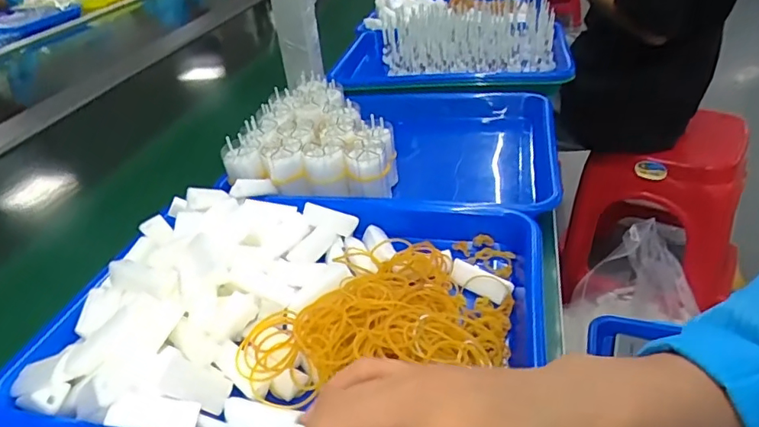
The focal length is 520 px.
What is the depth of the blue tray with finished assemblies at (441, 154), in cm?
57.7
